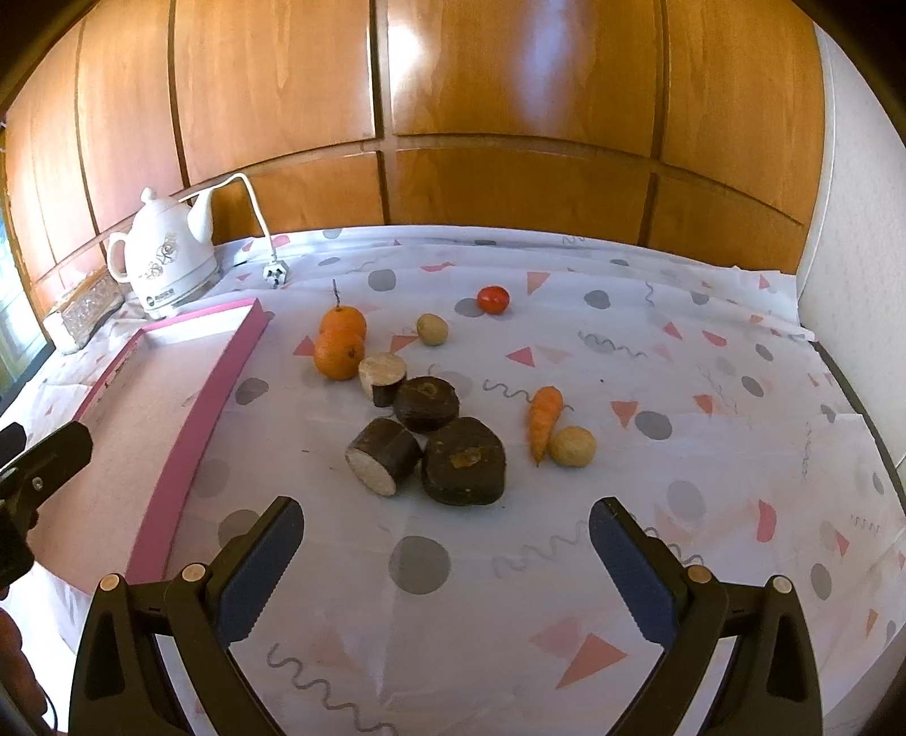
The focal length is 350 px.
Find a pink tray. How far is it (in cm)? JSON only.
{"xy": [149, 412], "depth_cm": 22.9}
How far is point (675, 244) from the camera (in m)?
0.424
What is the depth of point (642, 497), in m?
0.179
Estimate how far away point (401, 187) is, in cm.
43.4
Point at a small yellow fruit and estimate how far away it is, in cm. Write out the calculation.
Position in the image: (573, 445)
Opposite edges: (566, 466), (580, 426)
Size in pixels = √((580 - 566)² + (466 - 426)²) = 42 px
Actual size ≈ 2.4 cm
Depth = focal length × actual size / size in pixels = 350 × 2.4 / 42 = 20.0 cm
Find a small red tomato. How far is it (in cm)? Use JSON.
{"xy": [492, 297], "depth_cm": 32.1}
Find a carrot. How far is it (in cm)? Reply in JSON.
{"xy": [545, 407], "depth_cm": 22.0}
